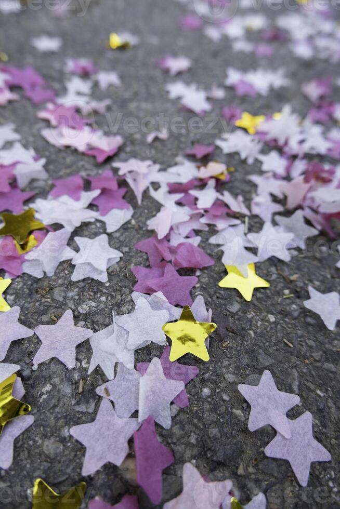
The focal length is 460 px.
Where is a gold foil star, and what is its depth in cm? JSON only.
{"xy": [188, 336], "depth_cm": 27.1}
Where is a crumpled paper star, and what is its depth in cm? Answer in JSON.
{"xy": [150, 460], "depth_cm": 23.2}
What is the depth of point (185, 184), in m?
0.368
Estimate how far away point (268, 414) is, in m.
0.254
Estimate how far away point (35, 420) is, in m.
0.246
